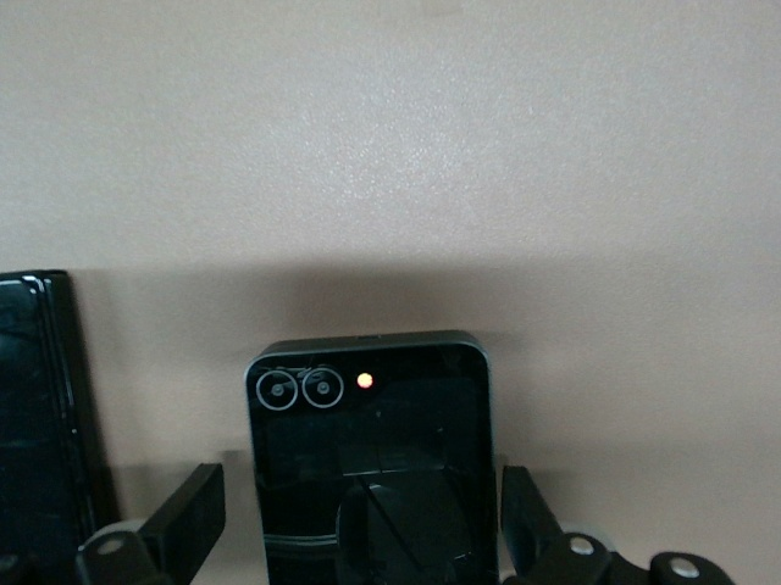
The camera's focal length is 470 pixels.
The flip phone at (367, 413) is fixed in place; which horizontal direction should the long slim black slab at (38, 404) be shifted to reach it? Right
With this view, which vertical direction should the gripper go to avoid bumping into the long slim black slab at (38, 404)? Down
Which vertical image direction gets the gripper lined up with the flip phone at (367, 413)? Up
